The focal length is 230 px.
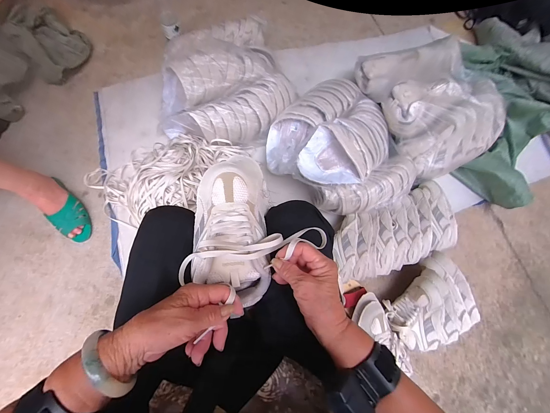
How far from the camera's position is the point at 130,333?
0.741 feet

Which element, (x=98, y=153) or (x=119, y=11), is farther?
(x=119, y=11)

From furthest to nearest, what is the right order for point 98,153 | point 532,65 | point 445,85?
point 532,65, point 98,153, point 445,85

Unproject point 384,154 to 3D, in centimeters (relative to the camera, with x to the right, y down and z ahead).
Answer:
(33.4, -16.0, 71.7)

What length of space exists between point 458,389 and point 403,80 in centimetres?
97.9

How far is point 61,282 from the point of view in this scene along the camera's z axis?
0.72m

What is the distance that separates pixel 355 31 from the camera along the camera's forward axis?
3.366 feet

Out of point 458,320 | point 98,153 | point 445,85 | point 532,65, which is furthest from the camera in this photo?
point 532,65

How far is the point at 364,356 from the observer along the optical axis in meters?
0.25

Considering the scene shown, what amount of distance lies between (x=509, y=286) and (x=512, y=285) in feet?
0.05

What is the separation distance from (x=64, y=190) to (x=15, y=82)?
43.6cm

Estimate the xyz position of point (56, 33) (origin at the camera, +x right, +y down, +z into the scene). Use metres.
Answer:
(-0.799, -0.631, 0.858)

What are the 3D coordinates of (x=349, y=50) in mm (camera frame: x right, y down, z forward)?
(313, -656, 990)

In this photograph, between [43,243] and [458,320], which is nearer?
[458,320]

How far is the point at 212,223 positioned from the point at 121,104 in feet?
2.61

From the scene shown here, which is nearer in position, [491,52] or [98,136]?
[98,136]

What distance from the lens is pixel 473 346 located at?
0.77 m

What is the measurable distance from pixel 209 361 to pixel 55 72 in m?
1.07

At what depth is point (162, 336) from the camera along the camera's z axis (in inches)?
9.03

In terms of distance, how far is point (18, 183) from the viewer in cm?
63.8

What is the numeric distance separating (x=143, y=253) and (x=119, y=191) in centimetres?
51.7

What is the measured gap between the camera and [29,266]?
719mm

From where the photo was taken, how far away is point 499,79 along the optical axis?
903 millimetres
